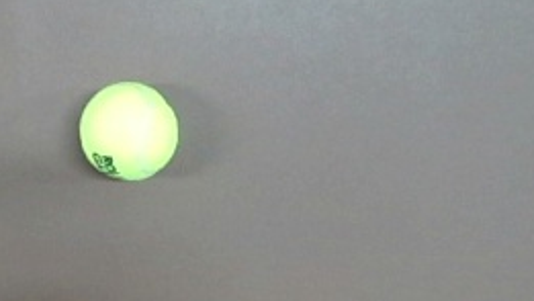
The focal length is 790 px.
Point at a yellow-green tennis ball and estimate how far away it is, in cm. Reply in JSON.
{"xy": [129, 123], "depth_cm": 53.1}
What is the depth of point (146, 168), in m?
0.545
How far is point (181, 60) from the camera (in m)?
0.571
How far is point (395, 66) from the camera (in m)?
0.571
